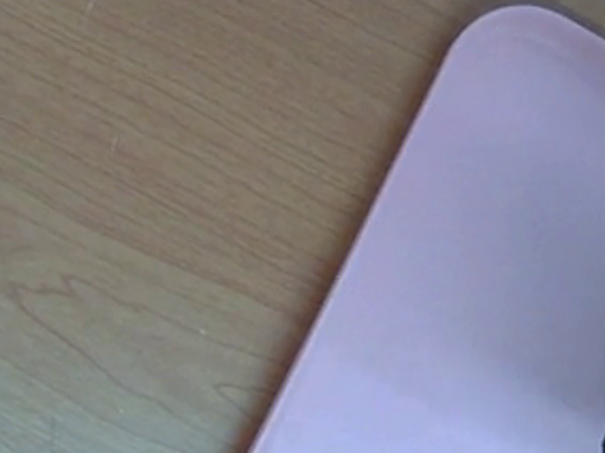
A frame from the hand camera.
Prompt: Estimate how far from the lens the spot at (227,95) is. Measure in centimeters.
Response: 31.4

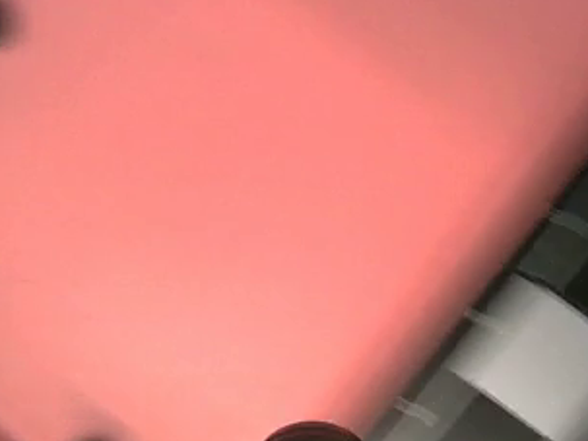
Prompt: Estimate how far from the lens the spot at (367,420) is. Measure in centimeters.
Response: 21.1

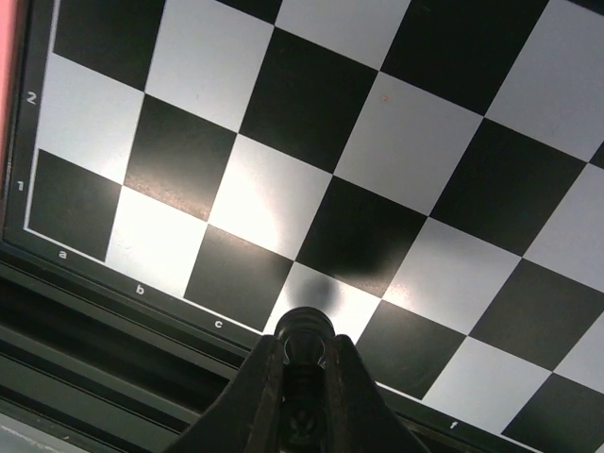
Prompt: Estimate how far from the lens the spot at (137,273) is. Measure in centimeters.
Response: 13.3

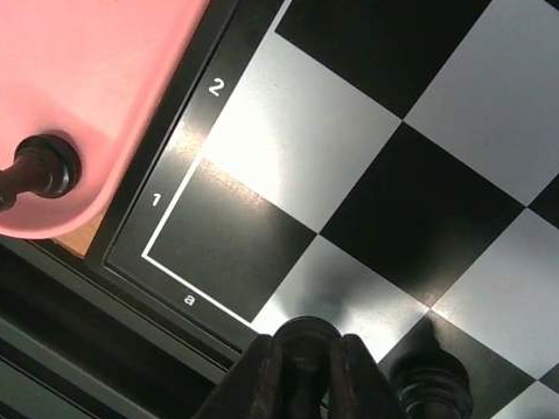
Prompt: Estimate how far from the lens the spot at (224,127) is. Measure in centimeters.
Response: 10.1

